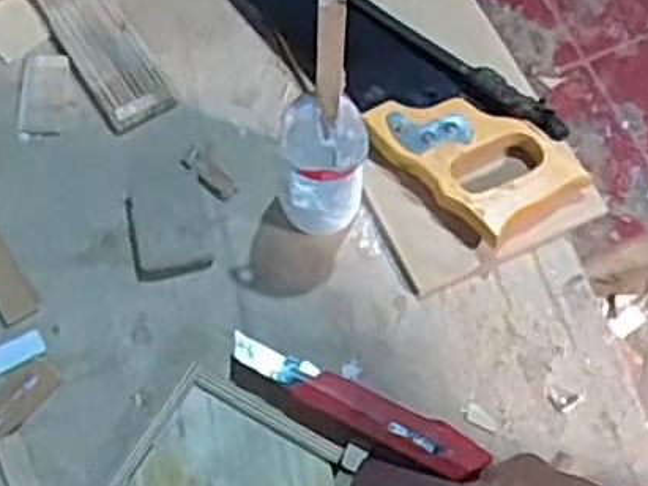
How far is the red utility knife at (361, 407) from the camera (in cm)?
61.6
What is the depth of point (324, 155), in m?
0.609
